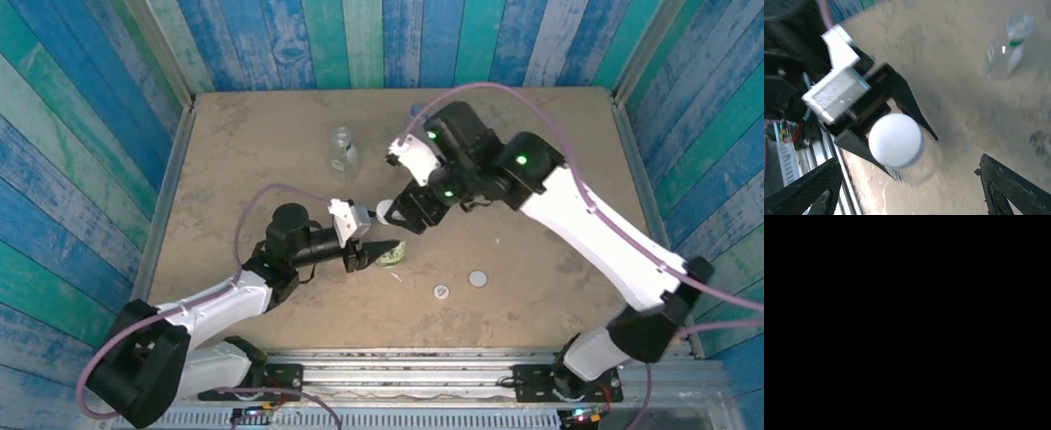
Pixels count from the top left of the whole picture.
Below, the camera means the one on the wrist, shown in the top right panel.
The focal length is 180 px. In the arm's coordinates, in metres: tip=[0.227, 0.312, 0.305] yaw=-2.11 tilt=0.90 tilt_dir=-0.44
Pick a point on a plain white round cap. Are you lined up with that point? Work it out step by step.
Plain white round cap: at (896, 140)
Spot straight below the gripper: (915, 169)
Error right in the picture ≈ -0.012 m
Error up in the picture ≈ 0.018 m
Picture right, in the arm's axes = (cos(yaw), sin(yaw)) = (cos(-2.11), sin(-2.11)) = (-0.513, -0.858)
Picture up, in the arm's axes = (-sin(yaw), cos(yaw)) = (0.858, -0.513)
Move = error right × picture right + error up × picture up = -0.012 × (-0.513, -0.858) + 0.018 × (0.858, -0.513) = (0.022, 0.001) m
New position = tip + move = (0.227, 0.312) + (0.022, 0.001) = (0.249, 0.313) m
Distance to move = √(0.022² + 0.001²) = 0.022 m
Lined up (within 0.02 m)? 0.022 ≥ 0.02, so no
